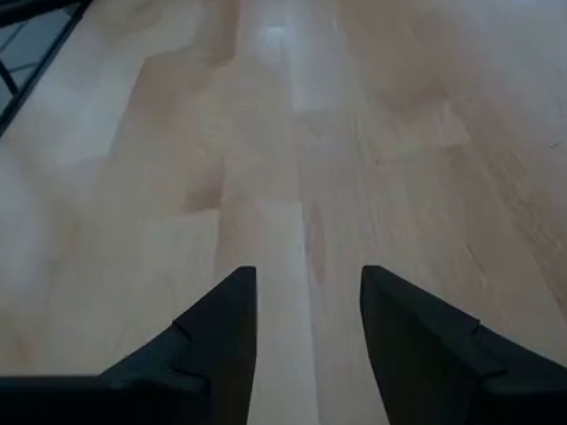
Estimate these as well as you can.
the point at (242, 147) depth	27.0 cm
true distance the point at (228, 80) to the point at (192, 313)	27.6 cm
the point at (38, 252) range from camera	25.2 cm
the point at (228, 80) depth (from camera)	32.9 cm
range to the point at (192, 313)	7.8 cm
farther item, the point at (406, 285) vs the point at (163, 225)	the point at (163, 225)
distance camera to the point at (497, 164)	21.2 cm
